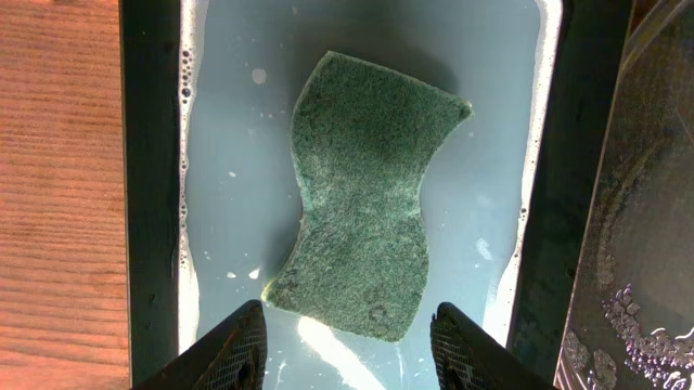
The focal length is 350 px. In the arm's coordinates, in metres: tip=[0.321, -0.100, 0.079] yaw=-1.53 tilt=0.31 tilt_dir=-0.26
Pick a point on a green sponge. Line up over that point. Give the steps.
Green sponge: pixel (362, 206)
Going straight down, the gripper lands at: (335, 251)
Offset right in the image ≈ 0.012 m
Offset up in the image ≈ 0.021 m
Image right, in the arm's axes = (cos(yaw), sin(yaw)) = (cos(-1.53), sin(-1.53)) = (0.041, -0.999)
Image up, in the arm's axes = (-sin(yaw), cos(yaw)) = (0.999, 0.041)
Move = offset right · image right + offset up · image up = 0.012 · (0.041, -0.999) + 0.021 · (0.999, 0.041) = (0.021, -0.011) m
New position = tip + move = (0.321, -0.100) + (0.021, -0.011) = (0.342, -0.111) m
Distance to move = √(0.021² + (-0.011)²) = 0.024 m
Lined up already (within 0.02 m)? 0.024 ≥ 0.02, so no
